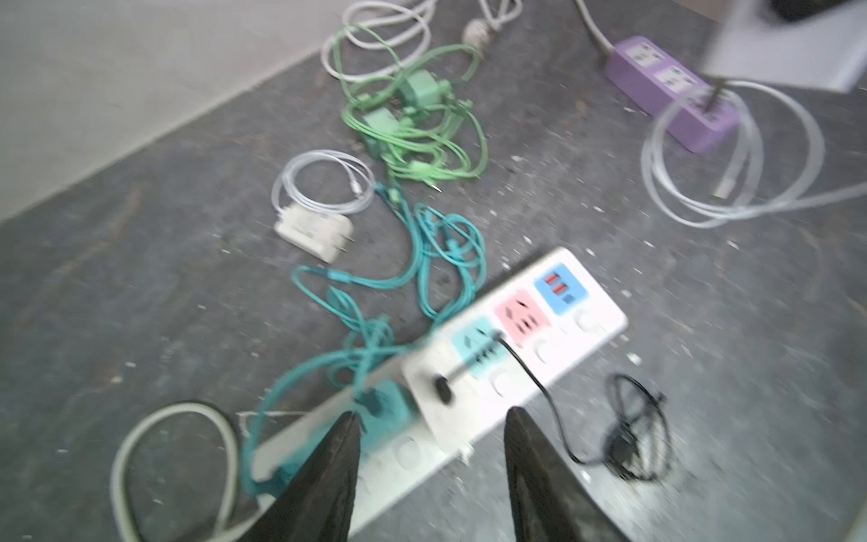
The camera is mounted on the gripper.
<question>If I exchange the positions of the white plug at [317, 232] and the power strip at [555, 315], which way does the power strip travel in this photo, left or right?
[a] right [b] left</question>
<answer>b</answer>
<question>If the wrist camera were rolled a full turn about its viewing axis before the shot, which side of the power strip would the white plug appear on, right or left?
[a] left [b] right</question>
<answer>a</answer>
